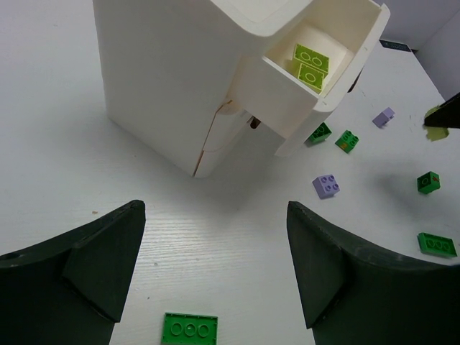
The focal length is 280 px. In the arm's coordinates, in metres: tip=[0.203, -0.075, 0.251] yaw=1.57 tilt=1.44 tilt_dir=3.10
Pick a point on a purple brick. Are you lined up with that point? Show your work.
Purple brick: at (326, 187)
Spot straight below the gripper: (162, 286)
Offset right in the image ~ 0.245 m
Offset up in the image ~ 0.163 m
Image right, in the arm's axes = (cos(yaw), sin(yaw)) = (cos(1.57), sin(1.57)) = (0.001, 1.000)
Image up, in the arm's axes = (-sin(yaw), cos(yaw)) = (-1.000, 0.001)
Move = offset right * image right + offset up * image up = 0.245 * (0.001, 1.000) + 0.163 * (-1.000, 0.001) = (-0.163, 0.245) m
Target = tip + move = (0.203, -0.075) + (-0.163, 0.245) = (0.040, 0.170) m
Distance to move = sqrt((-0.163)**2 + 0.245**2) = 0.294 m
Lined up (within 0.02 m)? 0.294 >= 0.02, so no
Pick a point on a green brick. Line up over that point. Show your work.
Green brick: at (182, 328)
Spot straight below the gripper: (162, 286)
Offset right in the image ~ 0.027 m
Offset up in the image ~ -0.046 m
Image right, in the arm's axes = (cos(yaw), sin(yaw)) = (cos(1.57), sin(1.57)) = (0.001, 1.000)
Image up, in the arm's axes = (-sin(yaw), cos(yaw)) = (-1.000, 0.001)
Move = offset right * image right + offset up * image up = 0.027 * (0.001, 1.000) + (-0.046) * (-1.000, 0.001) = (0.046, 0.027) m
Target = tip + move = (0.203, -0.075) + (0.046, 0.027) = (0.249, -0.048) m
Distance to move = sqrt(0.046**2 + 0.027**2) = 0.053 m
Lined up before moving (within 0.02 m)? 0.053 >= 0.02, so no
